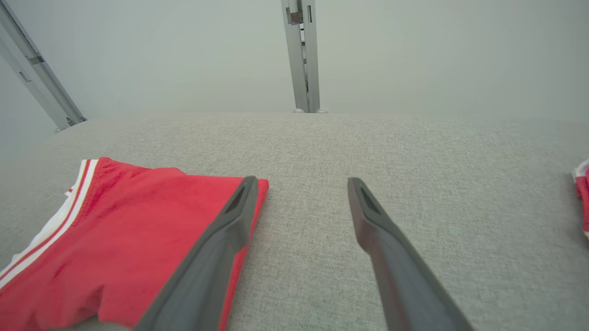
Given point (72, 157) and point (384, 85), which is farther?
point (384, 85)

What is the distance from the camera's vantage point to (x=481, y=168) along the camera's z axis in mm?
225

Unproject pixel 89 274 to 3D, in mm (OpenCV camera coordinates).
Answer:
(-138, 74, 147)

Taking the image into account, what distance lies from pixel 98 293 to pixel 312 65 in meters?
0.609

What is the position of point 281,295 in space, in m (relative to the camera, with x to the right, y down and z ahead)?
(-0.009, 0.090, 0.154)

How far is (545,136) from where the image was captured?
266 millimetres

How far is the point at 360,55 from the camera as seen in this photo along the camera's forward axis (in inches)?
22.14

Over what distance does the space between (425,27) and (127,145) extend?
24.98 inches

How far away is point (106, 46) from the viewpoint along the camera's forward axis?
70.2 centimetres

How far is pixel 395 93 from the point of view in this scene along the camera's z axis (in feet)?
1.944

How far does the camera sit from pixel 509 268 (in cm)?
15.0

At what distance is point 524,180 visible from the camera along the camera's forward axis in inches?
8.19

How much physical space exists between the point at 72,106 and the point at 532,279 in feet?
4.430

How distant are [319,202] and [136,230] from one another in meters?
0.153

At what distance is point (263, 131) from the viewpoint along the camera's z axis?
34.1cm

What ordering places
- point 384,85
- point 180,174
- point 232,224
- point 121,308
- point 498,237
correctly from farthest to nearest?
1. point 384,85
2. point 180,174
3. point 498,237
4. point 121,308
5. point 232,224

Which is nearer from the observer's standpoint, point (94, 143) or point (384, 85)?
point (94, 143)

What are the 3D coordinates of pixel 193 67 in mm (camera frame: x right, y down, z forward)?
(-306, -298, 686)

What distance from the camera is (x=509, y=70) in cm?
49.0

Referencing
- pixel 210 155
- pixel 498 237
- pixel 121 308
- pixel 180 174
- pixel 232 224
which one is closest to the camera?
pixel 232 224

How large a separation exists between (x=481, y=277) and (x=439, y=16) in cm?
54.1

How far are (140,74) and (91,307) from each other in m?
0.817

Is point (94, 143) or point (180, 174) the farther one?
point (94, 143)
